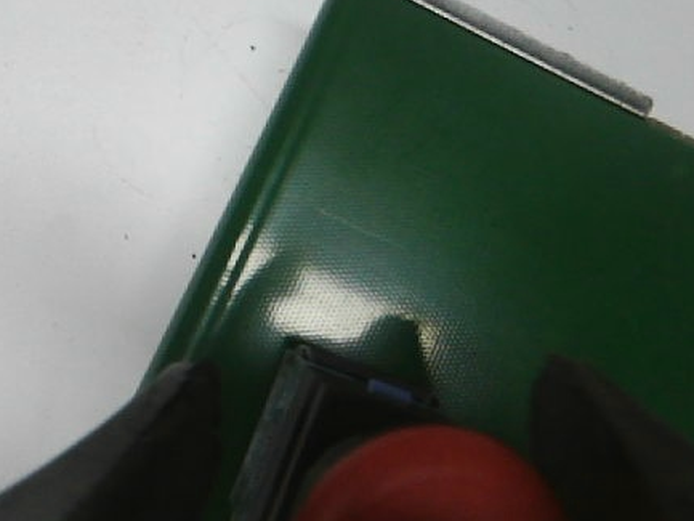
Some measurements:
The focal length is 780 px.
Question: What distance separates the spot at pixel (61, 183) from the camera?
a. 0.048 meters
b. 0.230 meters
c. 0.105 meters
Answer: b

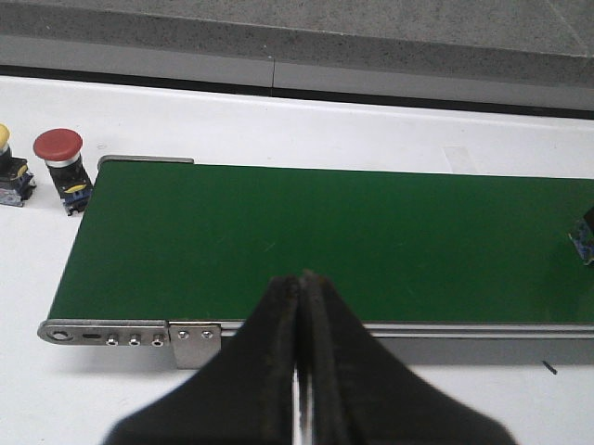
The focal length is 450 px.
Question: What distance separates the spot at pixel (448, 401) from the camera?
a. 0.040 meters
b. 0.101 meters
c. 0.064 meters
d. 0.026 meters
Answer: c

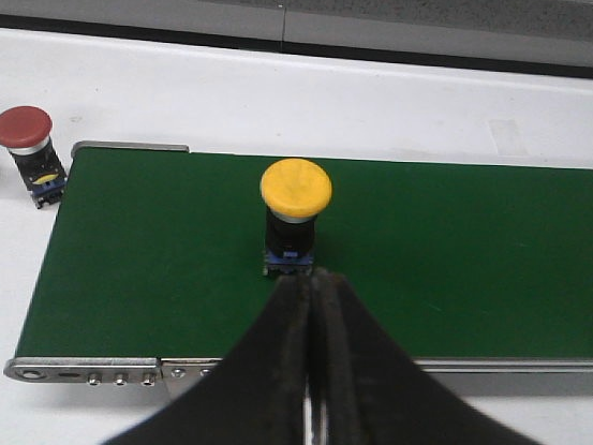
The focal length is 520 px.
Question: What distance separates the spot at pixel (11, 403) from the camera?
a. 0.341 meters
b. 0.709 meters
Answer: a

